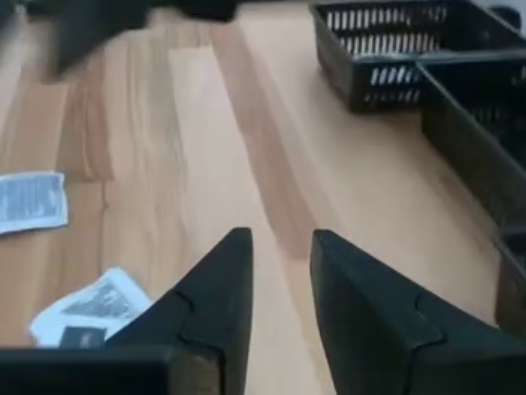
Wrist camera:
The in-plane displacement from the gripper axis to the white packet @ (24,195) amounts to 0.143 meters to the left and 0.068 meters down.
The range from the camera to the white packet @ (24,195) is 0.301 meters.
